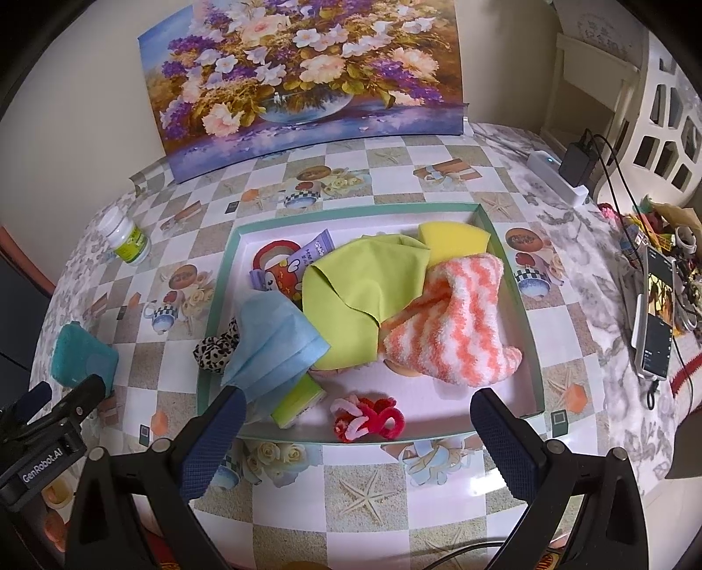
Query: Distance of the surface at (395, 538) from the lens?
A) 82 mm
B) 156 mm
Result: B
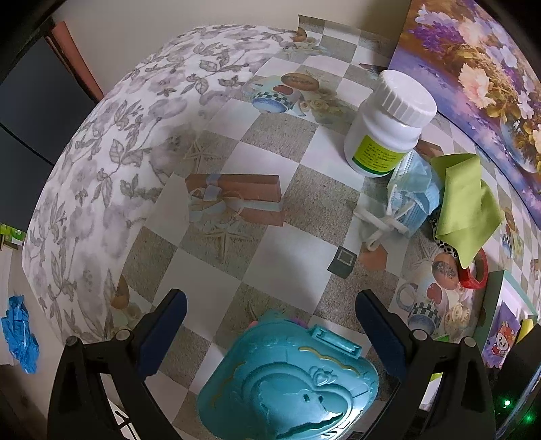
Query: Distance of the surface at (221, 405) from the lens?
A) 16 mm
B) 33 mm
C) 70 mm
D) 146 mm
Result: C
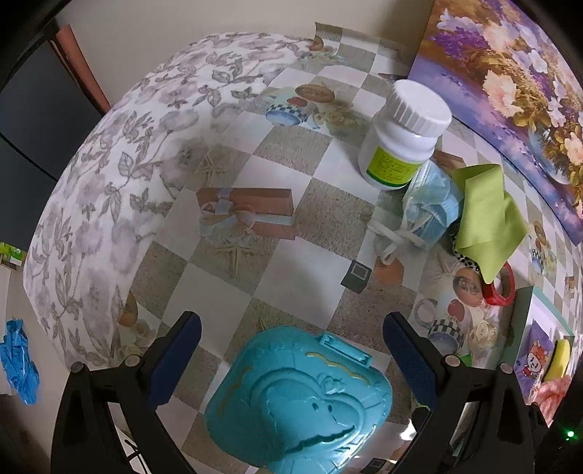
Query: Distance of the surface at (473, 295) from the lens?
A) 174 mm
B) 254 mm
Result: A
